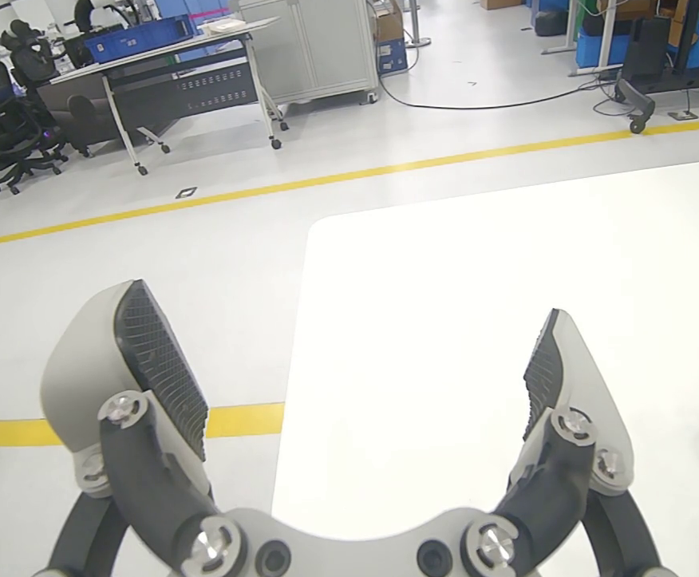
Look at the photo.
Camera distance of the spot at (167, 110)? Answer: ~2.79 metres
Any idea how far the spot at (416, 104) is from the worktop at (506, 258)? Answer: ~2.75 metres
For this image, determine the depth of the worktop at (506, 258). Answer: ~0.41 metres
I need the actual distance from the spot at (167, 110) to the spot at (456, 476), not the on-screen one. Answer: ~3.22 metres
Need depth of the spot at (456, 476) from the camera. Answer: ~0.26 metres
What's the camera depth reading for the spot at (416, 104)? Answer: ~2.80 metres
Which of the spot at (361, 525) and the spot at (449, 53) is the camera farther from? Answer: The spot at (449, 53)
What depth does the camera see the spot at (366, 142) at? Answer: ~2.46 metres
